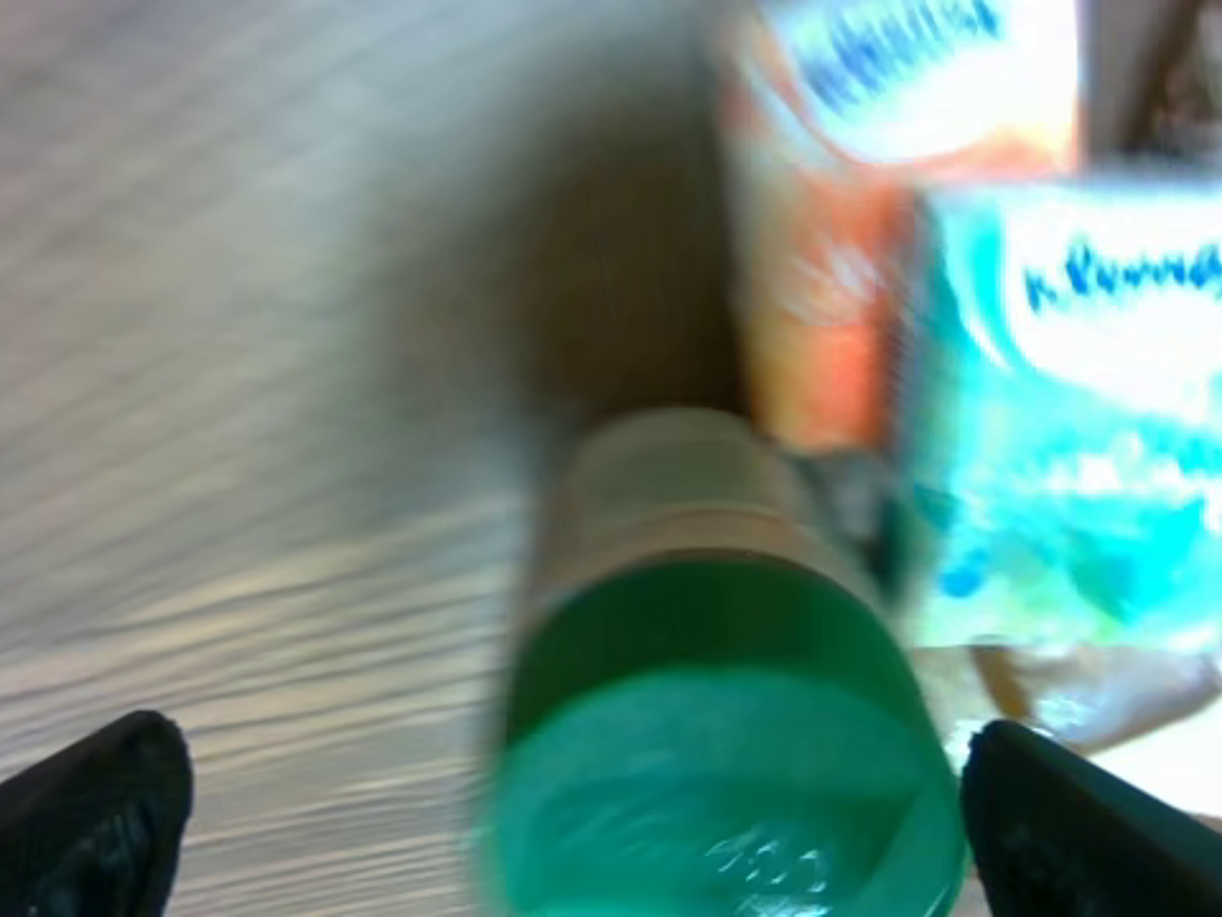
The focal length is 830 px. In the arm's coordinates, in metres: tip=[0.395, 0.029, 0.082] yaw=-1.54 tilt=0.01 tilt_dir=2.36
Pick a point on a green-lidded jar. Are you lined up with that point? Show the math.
Green-lidded jar: pixel (726, 785)
Where the gripper would land: (579, 744)
Gap right in the image ≈ 0.018 m
Gap up in the image ≈ -0.006 m
Image right, in the arm's axes = (cos(yaw), sin(yaw)) = (cos(-1.54), sin(-1.54)) = (0.031, -1.000)
Image up, in the arm's axes = (-sin(yaw), cos(yaw)) = (1.000, 0.031)
Move = gap right × image right + gap up × image up = 0.018 × (0.031, -1.000) + (-0.006) × (1.000, 0.031) = (-0.005, -0.018) m
New position = tip + move = (0.395, 0.029) + (-0.005, -0.018) = (0.390, 0.011) m
Distance to move = √((-0.005)² + (-0.018)²) = 0.019 m
Lined up (within 0.02 m)? 0.019 < 0.02, so yes
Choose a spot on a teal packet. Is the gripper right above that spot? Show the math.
Teal packet: pixel (1123, 304)
Where the gripper would land: (579, 744)
Gap right in the image ≈ 0.071 m
Gap up in the image ≈ 0.044 m
Image right, in the arm's axes = (cos(yaw), sin(yaw)) = (cos(-1.54), sin(-1.54)) = (0.031, -1.000)
Image up, in the arm's axes = (-sin(yaw), cos(yaw)) = (1.000, 0.031)
Move = gap right × image right + gap up × image up = 0.071 × (0.031, -1.000) + 0.044 × (1.000, 0.031) = (0.046, -0.070) m
New position = tip + move = (0.395, 0.029) + (0.046, -0.070) = (0.441, -0.041) m
Distance to move = √(0.046² + (-0.070)²) = 0.084 m
Lined up (within 0.02 m)? 0.084 ≥ 0.02, so no
